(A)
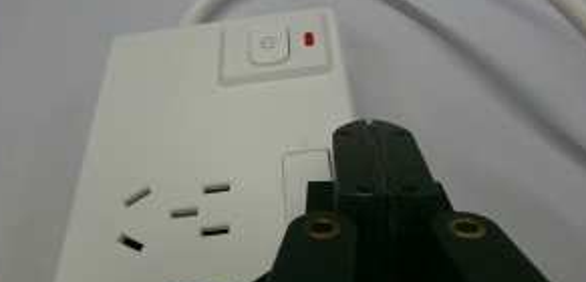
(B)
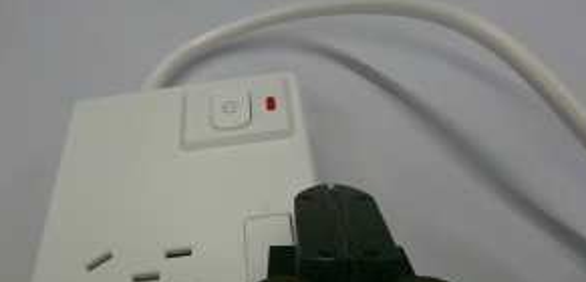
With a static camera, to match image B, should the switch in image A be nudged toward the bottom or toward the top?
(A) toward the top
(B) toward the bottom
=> B
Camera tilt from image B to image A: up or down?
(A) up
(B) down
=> B
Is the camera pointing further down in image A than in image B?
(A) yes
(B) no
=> A
